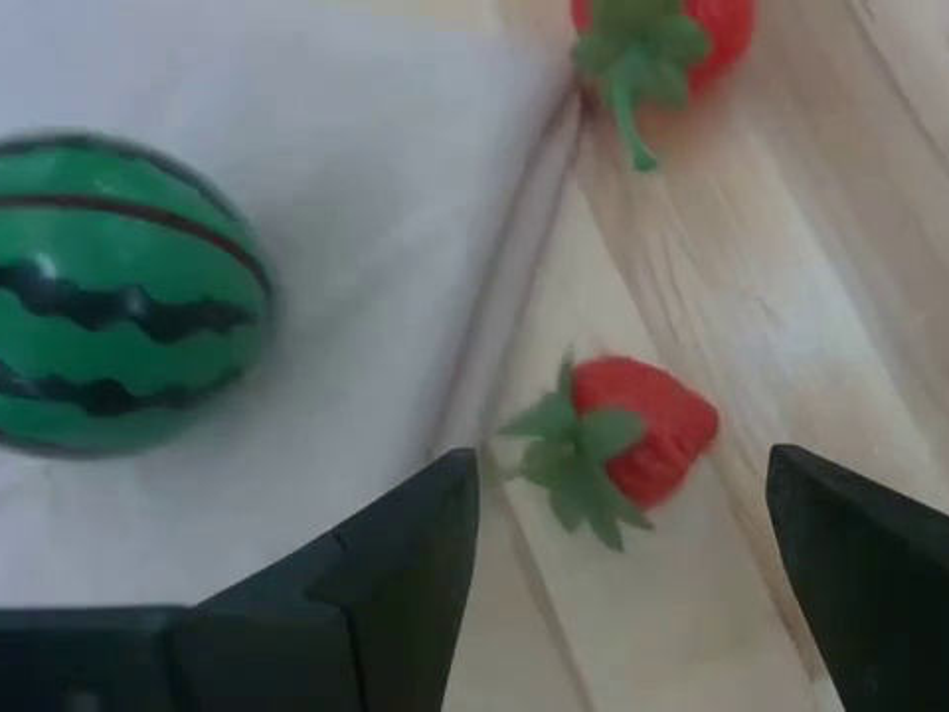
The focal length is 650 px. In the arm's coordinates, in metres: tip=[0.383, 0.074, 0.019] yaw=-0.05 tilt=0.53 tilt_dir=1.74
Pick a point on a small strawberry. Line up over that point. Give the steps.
Small strawberry: pixel (621, 428)
Going straight down, the gripper lands at: (626, 467)
Offset right in the picture ≈ 0.000 m
Offset up in the picture ≈ 0.007 m
Picture right, in the arm's axes = (cos(yaw), sin(yaw)) = (cos(-0.05), sin(-0.05)) = (0.999, -0.050)
Picture up, in the arm's axes = (-sin(yaw), cos(yaw)) = (0.050, 0.999)
Move = offset right * picture right + offset up * picture up = 0.000 * (0.999, -0.050) + 0.007 * (0.050, 0.999) = (0.000, 0.007) m
New position = tip + move = (0.383, 0.074) + (0.000, 0.007) = (0.383, 0.081) m
Length of the move = sqrt(0.000^2 + 0.007^2) = 0.007 m
Lined up already (within 0.02 m)? 0.007 < 0.02, so yes
